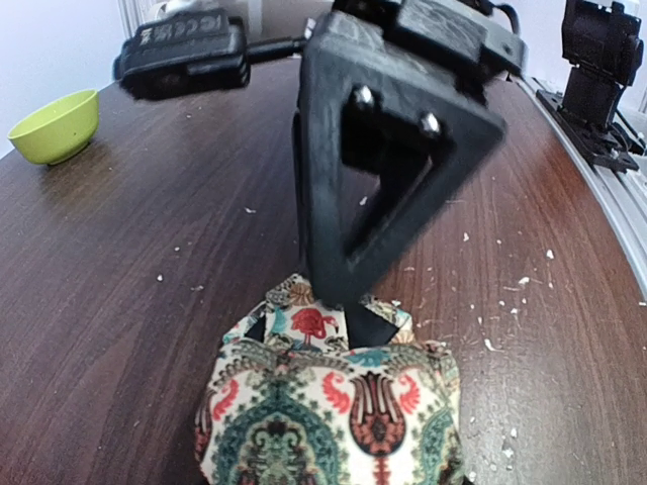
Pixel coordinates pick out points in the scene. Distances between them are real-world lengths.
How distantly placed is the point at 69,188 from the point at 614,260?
41.8cm

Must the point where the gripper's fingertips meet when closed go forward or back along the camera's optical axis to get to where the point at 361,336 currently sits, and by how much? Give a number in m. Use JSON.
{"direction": "forward", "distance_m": 0.035}

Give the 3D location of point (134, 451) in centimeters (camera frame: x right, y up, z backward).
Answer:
(-7.5, -7.5, -10.0)

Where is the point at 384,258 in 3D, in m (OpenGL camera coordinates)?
(0.016, -0.002, -0.106)

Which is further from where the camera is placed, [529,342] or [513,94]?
[513,94]

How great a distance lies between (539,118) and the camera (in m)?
0.318

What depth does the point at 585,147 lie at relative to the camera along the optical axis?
0.252 m

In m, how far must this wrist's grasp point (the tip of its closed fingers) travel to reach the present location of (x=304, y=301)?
0.058

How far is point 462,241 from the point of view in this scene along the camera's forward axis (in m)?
0.177

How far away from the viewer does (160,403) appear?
0.115 meters

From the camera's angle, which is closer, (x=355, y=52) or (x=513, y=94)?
(x=355, y=52)

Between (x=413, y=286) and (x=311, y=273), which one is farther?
(x=413, y=286)

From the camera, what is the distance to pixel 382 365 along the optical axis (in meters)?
0.065

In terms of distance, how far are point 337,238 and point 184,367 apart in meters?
0.085

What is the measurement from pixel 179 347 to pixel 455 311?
0.123 metres

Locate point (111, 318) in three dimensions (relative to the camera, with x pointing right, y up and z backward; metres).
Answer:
(-0.109, -0.033, -0.143)

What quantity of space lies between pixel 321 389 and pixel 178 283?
12.6 centimetres

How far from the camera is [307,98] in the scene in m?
0.086

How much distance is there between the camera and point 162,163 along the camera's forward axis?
24.8 cm

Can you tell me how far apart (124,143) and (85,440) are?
282mm

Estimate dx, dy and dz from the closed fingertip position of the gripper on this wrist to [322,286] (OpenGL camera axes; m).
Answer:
(-0.004, 0.043, -0.013)

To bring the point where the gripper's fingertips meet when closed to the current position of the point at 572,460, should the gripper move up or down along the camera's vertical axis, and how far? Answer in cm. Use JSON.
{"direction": "down", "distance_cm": 2.7}

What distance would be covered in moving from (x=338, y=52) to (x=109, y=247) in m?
0.177

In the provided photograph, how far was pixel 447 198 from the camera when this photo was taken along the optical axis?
10.0 centimetres

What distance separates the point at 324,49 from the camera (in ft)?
0.263

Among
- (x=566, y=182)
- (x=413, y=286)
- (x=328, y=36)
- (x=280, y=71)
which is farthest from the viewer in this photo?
(x=280, y=71)

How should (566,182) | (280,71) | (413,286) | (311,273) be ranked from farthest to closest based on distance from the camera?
(280,71), (566,182), (413,286), (311,273)
